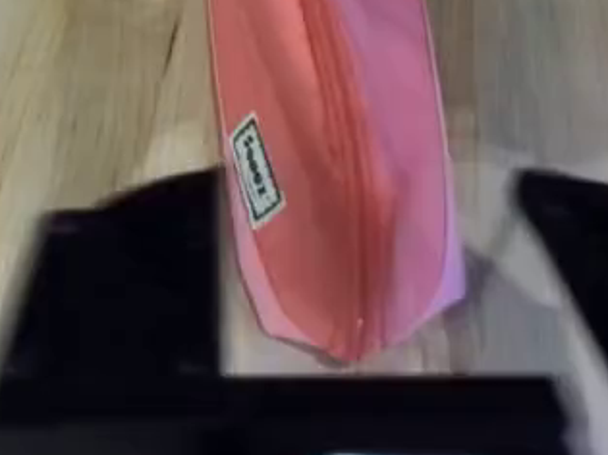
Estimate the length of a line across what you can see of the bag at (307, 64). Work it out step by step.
Physical size ~ 7.8 cm
Opposite edges: (213, 82), (432, 42)
Apparent size = sqrt((432 - 213)**2 + (82 - 42)**2) = 223 px
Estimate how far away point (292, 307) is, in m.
0.23
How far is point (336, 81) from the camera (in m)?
0.22
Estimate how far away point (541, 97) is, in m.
0.30
